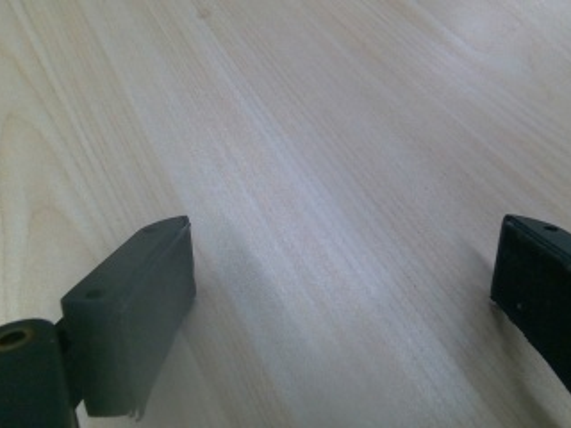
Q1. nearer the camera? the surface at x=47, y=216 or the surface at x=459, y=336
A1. That would be the surface at x=459, y=336.

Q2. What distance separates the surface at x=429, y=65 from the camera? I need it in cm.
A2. Its depth is about 14.2 centimetres.

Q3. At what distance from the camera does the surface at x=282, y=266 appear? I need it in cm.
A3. Depth: 10.7 centimetres.

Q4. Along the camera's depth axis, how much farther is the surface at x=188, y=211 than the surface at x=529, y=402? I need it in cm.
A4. The surface at x=188, y=211 is farther by 3.1 centimetres.

